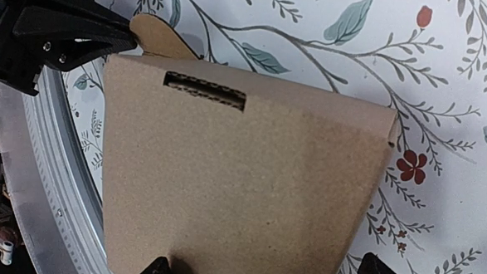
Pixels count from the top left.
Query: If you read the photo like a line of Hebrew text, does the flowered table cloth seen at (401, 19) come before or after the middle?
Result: before
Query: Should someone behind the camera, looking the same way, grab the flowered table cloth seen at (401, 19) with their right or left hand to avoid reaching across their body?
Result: right
